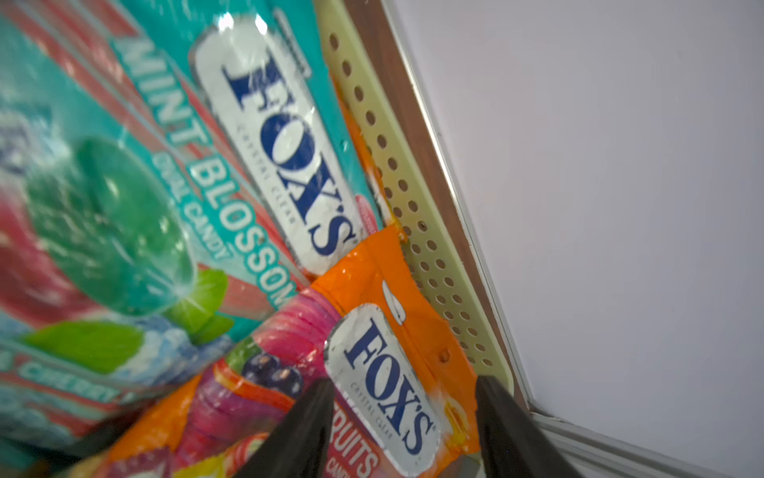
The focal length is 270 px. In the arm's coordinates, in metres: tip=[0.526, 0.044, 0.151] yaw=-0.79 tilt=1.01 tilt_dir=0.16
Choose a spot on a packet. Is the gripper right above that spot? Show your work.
Packet: pixel (359, 331)
Where the gripper would land: (328, 376)
Gap right in the image ~ 0.013 m
Gap up in the image ~ 0.019 m
Image right, in the arm's axes = (cos(yaw), sin(yaw)) = (cos(-0.79), sin(-0.79)) = (0.704, -0.710)
Image up, in the arm's axes = (-sin(yaw), cos(yaw)) = (0.710, 0.704)
Move = gap right * image right + gap up * image up = 0.013 * (0.704, -0.710) + 0.019 * (0.710, 0.704) = (0.023, 0.004) m
Target = tip + move = (0.526, 0.044) + (0.023, 0.004) = (0.549, 0.048) m
Distance to move = sqrt(0.023**2 + 0.004**2) = 0.023 m
Lined up (within 0.02 m)? 0.023 >= 0.02, so no
